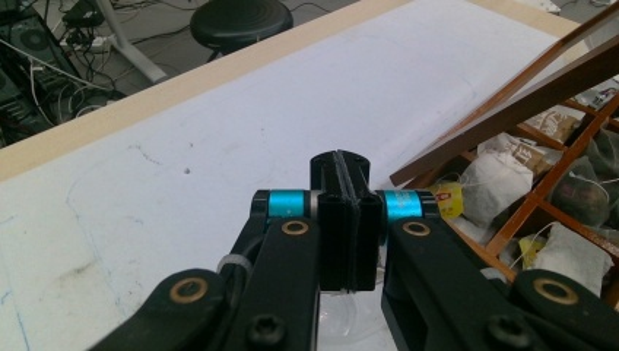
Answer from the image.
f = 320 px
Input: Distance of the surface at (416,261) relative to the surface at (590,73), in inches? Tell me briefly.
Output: The distance of the surface at (590,73) from the surface at (416,261) is about 3.9 inches.
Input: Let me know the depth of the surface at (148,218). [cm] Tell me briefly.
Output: The range from the camera to the surface at (148,218) is 25.8 centimeters.
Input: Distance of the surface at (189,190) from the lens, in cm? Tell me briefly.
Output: Relative to the camera, the surface at (189,190) sits at a depth of 27.5 centimeters.
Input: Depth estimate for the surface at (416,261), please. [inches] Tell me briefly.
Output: The surface at (416,261) is at a depth of 2.5 inches.
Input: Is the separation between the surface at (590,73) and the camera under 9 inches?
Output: yes
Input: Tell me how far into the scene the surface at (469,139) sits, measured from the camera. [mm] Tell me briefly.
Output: The surface at (469,139) appears at a camera distance of 154 millimeters.
